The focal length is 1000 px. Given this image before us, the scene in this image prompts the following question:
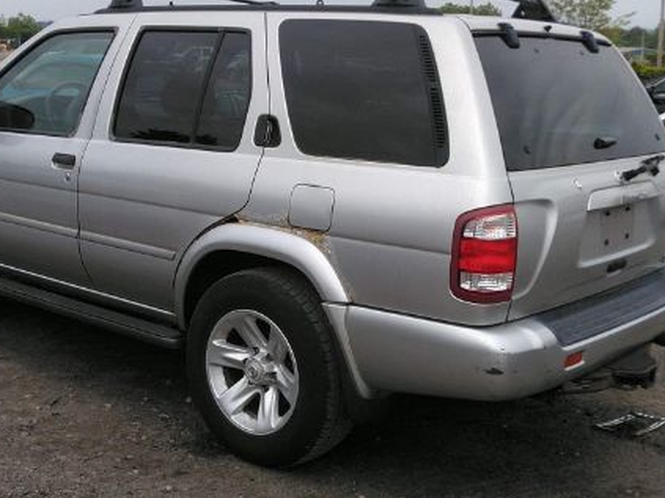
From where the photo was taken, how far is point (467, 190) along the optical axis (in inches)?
133

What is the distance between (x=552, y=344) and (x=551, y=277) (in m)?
0.25

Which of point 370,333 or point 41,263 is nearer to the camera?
point 370,333

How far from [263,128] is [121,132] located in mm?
867

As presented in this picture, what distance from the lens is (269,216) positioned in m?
3.87

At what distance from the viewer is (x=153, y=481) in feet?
12.9

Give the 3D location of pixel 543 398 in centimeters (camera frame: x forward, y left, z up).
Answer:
(397, -83, -59)

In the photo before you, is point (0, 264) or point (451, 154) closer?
point (451, 154)

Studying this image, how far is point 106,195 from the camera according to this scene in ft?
14.7

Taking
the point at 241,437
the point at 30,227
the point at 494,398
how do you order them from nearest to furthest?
the point at 494,398
the point at 241,437
the point at 30,227

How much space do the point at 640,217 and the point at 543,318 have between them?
2.66 ft

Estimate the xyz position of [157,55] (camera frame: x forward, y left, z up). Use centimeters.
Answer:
(449, 79, 88)

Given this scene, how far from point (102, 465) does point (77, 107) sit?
5.67 ft

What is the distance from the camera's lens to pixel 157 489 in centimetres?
388

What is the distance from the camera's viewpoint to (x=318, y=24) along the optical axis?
157 inches

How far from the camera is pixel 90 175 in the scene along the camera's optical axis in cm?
455

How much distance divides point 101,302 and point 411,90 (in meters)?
1.91

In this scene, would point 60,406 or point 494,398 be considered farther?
point 60,406

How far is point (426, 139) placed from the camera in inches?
140

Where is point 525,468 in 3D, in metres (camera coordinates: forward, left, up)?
(4.21, -0.80, -0.92)

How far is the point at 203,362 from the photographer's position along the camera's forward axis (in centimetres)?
412

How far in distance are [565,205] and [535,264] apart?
0.88ft

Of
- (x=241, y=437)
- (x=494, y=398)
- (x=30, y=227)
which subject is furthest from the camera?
(x=30, y=227)
